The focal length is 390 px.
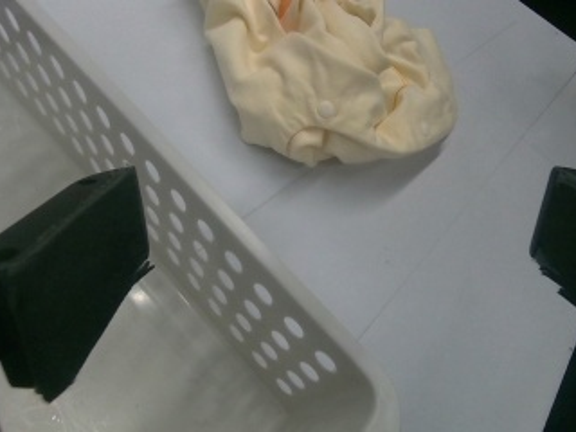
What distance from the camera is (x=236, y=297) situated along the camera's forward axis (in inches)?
5.88

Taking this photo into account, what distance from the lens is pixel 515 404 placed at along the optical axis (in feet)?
0.686

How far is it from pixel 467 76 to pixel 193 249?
329 millimetres

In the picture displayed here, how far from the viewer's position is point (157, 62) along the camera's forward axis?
27.2 centimetres

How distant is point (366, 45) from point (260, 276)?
16.9cm

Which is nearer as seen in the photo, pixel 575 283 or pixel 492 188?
pixel 575 283

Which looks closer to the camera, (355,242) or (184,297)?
(184,297)

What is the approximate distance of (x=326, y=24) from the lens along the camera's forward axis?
0.247 metres

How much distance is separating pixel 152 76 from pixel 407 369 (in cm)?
23.9

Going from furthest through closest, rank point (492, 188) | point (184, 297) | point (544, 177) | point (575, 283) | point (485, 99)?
1. point (485, 99)
2. point (544, 177)
3. point (492, 188)
4. point (184, 297)
5. point (575, 283)

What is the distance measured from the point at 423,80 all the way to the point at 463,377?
0.202 metres

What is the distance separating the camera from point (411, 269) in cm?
23.7

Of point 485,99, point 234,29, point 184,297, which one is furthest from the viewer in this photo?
point 485,99

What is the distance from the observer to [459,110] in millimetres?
332

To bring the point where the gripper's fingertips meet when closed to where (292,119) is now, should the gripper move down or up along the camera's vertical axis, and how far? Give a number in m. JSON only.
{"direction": "up", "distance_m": 0.050}

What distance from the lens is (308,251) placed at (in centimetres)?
22.5

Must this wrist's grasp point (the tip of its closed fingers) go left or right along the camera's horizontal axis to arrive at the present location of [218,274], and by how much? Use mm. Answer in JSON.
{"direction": "left", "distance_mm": 38}

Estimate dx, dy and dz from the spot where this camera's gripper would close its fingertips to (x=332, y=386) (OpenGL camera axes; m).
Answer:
(0.003, -0.062, -0.024)

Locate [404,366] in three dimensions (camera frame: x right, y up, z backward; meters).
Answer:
(0.062, -0.080, -0.204)

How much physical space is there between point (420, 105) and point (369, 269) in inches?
4.55

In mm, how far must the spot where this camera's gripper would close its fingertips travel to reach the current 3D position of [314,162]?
135

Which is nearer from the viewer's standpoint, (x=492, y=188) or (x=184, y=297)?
(x=184, y=297)

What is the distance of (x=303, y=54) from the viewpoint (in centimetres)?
22.5

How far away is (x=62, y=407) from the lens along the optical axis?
0.528ft

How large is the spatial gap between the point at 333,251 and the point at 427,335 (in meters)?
0.072

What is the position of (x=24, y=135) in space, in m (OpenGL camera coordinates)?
(-0.139, 0.042, -0.216)

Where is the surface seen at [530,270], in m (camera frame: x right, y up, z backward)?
(0.170, -0.038, -0.261)
